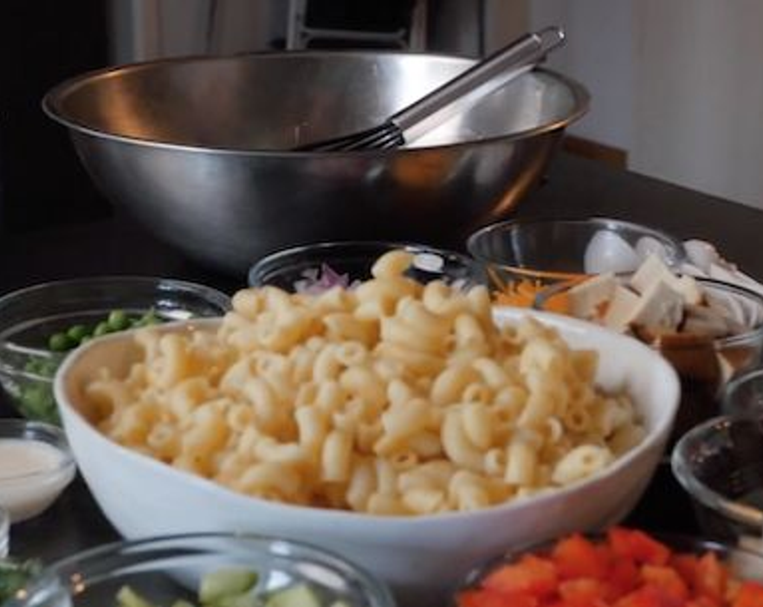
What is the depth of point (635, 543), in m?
0.822
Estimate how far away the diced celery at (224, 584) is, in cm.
83.3
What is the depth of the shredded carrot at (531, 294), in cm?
107.6
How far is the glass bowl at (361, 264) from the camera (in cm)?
115.7
